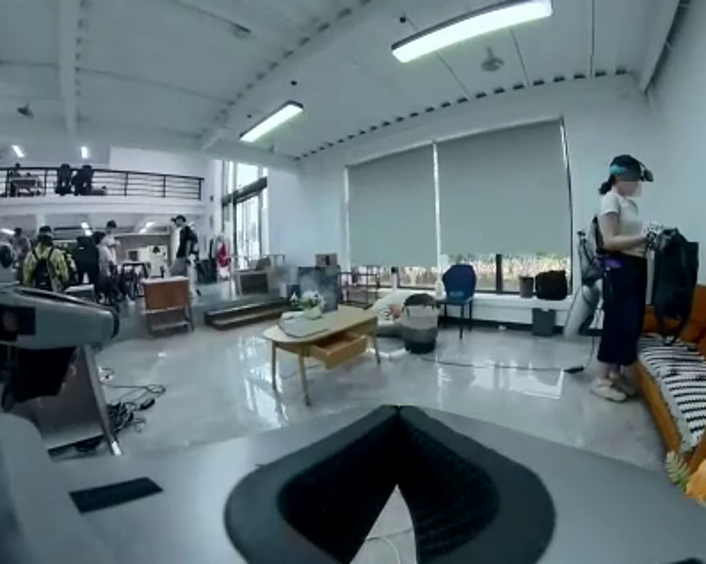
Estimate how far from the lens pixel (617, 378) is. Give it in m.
Roughly 1.21 m.

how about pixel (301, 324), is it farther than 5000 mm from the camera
No.

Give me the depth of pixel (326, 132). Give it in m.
Roughly 3.93 m from the viewpoint.

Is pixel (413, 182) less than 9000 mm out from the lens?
Yes.

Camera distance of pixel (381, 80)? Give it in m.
Maybe 2.53 m.

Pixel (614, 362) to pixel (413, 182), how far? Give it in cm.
Close to 333 cm.

